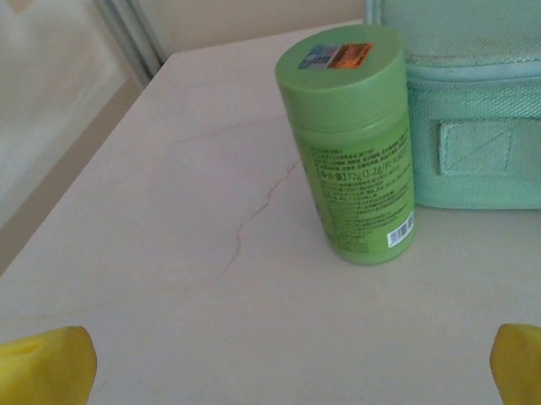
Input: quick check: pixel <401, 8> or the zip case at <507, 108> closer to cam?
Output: The zip case at <507, 108>
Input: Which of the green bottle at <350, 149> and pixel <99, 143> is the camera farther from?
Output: Pixel <99, 143>
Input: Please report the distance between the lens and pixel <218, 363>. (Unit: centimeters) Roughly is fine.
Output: 20 cm
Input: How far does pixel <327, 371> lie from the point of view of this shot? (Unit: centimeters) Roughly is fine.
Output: 18 cm
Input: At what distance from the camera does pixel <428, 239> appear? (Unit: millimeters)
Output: 205 mm
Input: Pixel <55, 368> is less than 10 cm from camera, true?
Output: Yes
